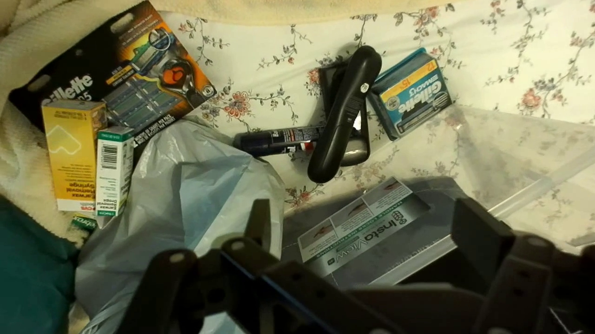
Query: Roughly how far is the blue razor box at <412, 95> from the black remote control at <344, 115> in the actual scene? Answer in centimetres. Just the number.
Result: 10.0
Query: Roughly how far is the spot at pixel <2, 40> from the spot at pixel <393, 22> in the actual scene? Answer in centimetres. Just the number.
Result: 45.2
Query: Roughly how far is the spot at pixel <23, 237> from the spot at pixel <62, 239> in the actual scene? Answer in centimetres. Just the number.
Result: 6.2
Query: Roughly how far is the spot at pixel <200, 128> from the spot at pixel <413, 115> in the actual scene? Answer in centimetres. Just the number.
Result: 29.2
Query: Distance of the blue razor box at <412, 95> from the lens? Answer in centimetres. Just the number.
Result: 46.9
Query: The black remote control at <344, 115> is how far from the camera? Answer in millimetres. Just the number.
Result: 455
